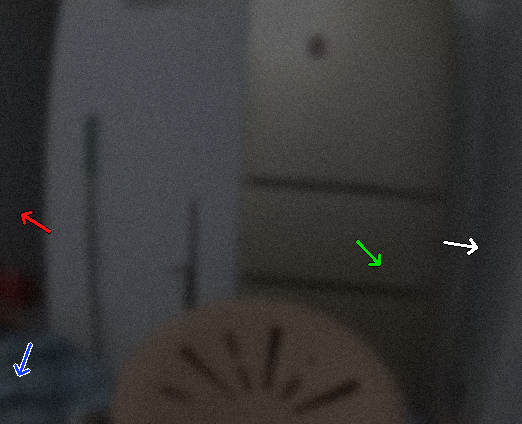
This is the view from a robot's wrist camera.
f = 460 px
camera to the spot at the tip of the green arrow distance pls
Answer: 112.5 cm, roughly.
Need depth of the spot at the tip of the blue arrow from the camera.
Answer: 44.0 cm or so.
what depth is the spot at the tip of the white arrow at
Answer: I'd say 150.7 cm.
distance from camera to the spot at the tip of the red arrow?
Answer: Its depth is about 326.0 cm.
